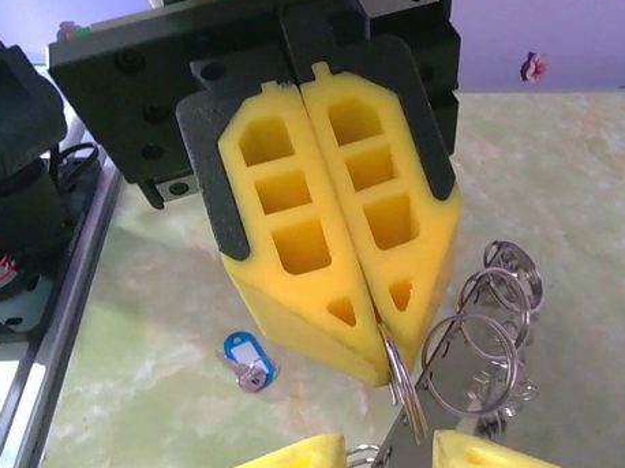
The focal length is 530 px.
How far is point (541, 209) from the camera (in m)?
0.500
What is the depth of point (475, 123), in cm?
59.7
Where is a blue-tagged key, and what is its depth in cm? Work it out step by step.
Position in the image: (250, 362)
Edge pixels: (234, 369), (263, 351)
Size in pixels = √((263 − 234)² + (369 − 351)²) = 34 px
True size ≈ 2.2 cm
Depth = focal length × true size ÷ size in pixels = 530 × 2.2 ÷ 34 = 34.3 cm
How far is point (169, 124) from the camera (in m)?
0.138
